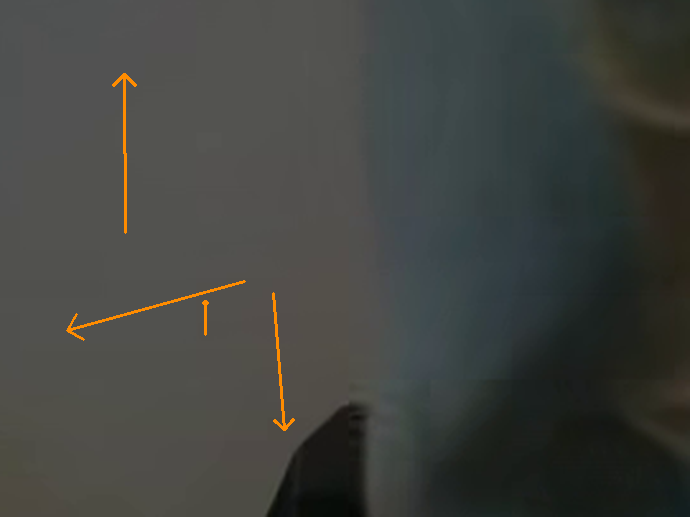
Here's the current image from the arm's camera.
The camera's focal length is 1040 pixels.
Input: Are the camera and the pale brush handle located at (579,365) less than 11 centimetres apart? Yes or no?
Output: yes
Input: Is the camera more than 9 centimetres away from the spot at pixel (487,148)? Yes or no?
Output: no
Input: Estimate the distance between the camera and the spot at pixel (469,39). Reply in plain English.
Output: The spot at pixel (469,39) sits 5.6 centimetres from the camera.
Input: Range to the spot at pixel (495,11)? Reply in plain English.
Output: From the look of it, the spot at pixel (495,11) is 5.5 centimetres from the camera.
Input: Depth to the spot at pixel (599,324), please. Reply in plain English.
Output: Looking through the camera, the spot at pixel (599,324) is about 5.8 centimetres away.
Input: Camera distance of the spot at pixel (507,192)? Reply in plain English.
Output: The spot at pixel (507,192) is at a depth of 5.7 centimetres.
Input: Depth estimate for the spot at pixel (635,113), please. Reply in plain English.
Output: The image puts the spot at pixel (635,113) at a depth of 5.4 centimetres.
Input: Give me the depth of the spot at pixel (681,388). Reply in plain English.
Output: In this image, the depth of the spot at pixel (681,388) is roughly 5.9 centimetres.
